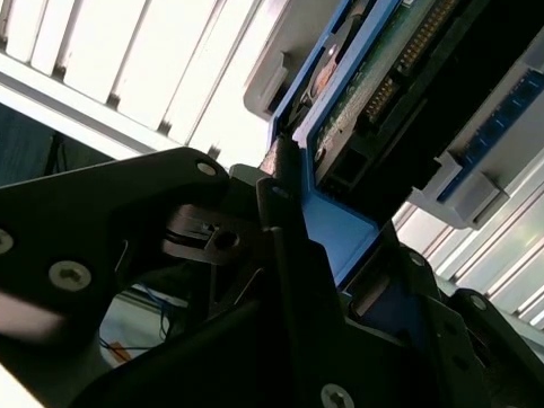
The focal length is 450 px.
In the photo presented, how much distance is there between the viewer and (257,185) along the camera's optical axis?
118mm

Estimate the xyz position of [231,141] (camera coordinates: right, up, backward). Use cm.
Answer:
(-3.0, 4.7, -33.7)

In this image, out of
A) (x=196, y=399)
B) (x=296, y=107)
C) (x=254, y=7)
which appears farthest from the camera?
(x=254, y=7)

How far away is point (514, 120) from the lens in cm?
28.6

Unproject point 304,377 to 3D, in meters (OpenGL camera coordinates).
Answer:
(0.005, -0.026, -0.065)

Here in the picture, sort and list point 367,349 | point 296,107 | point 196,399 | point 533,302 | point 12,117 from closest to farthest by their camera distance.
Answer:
point 196,399 < point 367,349 < point 296,107 < point 533,302 < point 12,117

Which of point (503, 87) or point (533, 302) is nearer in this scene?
point (503, 87)

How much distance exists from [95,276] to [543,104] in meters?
0.329

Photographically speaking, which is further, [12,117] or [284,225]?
[12,117]

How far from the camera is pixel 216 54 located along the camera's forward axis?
307 millimetres

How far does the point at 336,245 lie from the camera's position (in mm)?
133

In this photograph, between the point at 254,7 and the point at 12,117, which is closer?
the point at 254,7

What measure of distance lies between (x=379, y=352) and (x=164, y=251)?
0.176 feet

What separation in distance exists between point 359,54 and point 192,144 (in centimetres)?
21.3

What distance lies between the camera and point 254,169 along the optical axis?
0.431 feet

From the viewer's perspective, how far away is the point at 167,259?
0.351 feet

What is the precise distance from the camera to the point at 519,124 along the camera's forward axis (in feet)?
1.024

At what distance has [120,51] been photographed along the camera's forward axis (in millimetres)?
309

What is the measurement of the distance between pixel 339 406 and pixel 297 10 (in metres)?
0.270

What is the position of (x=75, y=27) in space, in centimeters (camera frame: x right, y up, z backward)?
(-13.0, 11.7, -30.3)

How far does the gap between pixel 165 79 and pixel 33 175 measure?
1.118 m

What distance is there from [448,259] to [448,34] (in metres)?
0.310

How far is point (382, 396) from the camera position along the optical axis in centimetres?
7.4
